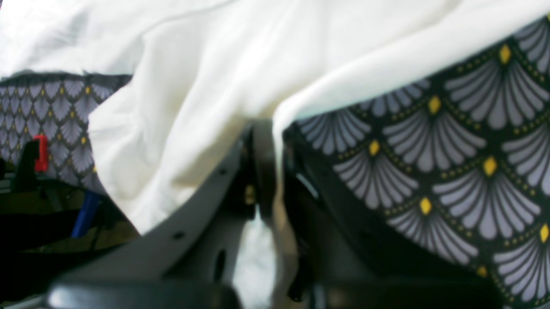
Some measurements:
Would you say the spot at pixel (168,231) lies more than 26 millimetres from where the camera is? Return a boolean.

True

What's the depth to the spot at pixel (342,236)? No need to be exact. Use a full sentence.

The z-distance from the camera to the spot at pixel (342,236) is 60 millimetres.

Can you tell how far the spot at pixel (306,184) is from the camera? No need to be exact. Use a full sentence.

The camera is separated from the spot at pixel (306,184) by 81 millimetres.

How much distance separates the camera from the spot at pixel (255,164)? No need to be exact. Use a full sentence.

Along the camera's viewing axis, the spot at pixel (255,164) is 96 millimetres out.

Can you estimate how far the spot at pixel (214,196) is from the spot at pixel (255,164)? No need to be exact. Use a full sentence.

The spot at pixel (214,196) lies at a distance from the spot at pixel (255,164) of about 27 millimetres.

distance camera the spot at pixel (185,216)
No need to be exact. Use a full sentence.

Relative to the camera, the spot at pixel (185,216) sits at a depth of 65 millimetres.

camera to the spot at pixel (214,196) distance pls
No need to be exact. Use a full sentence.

The scene depth at the spot at pixel (214,196) is 73 millimetres.

